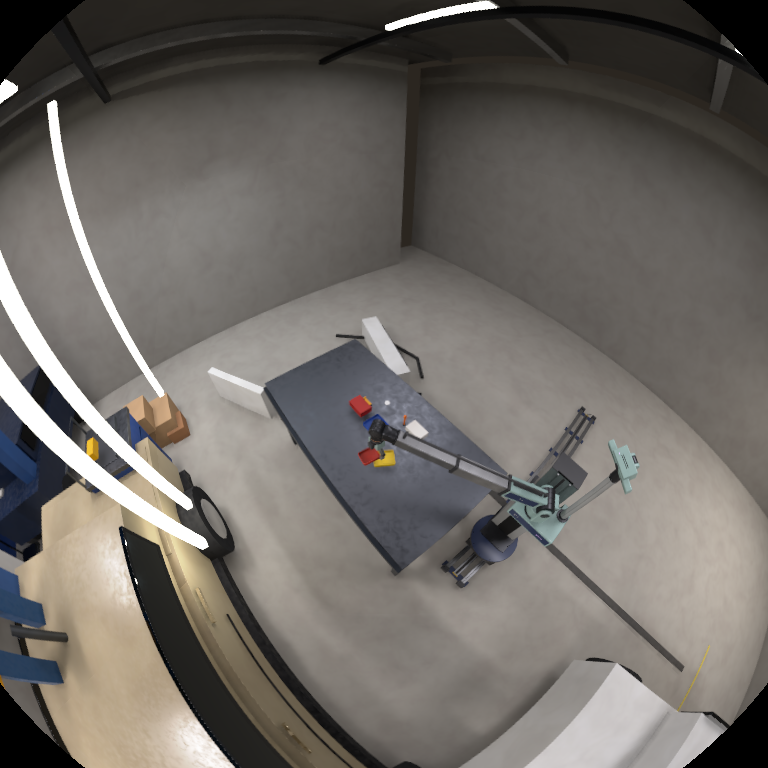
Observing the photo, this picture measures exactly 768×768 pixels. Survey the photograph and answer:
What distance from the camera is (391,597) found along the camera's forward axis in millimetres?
1990

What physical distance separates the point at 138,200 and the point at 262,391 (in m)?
3.130

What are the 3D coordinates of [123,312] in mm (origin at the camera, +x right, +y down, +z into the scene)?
(-3784, -1038, 2984)

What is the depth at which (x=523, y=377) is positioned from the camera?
3.759m

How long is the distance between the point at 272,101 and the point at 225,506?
5.120 m

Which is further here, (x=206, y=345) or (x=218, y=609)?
(x=206, y=345)

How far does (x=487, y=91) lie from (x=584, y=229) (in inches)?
121.87

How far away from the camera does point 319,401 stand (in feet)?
7.349

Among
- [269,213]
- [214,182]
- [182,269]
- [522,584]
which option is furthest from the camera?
[269,213]

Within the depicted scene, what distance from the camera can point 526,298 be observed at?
201.74 inches

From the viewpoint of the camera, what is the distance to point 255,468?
2.783 meters

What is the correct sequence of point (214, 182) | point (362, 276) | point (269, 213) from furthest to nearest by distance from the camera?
point (362, 276) → point (269, 213) → point (214, 182)

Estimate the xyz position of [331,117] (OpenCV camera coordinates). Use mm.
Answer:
(-806, -4092, 3139)

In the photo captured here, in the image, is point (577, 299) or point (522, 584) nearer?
point (522, 584)

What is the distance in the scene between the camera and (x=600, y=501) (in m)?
2.470

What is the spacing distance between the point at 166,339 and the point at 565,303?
22.375ft

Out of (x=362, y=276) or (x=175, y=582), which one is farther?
(x=362, y=276)

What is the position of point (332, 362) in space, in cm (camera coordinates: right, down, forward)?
(-45.2, -18.9, 254.2)

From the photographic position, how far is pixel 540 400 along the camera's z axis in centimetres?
347.7

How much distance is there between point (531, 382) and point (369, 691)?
3.982 m

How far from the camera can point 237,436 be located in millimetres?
3037

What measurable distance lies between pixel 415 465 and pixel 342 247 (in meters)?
4.430

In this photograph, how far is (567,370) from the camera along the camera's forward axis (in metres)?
3.886
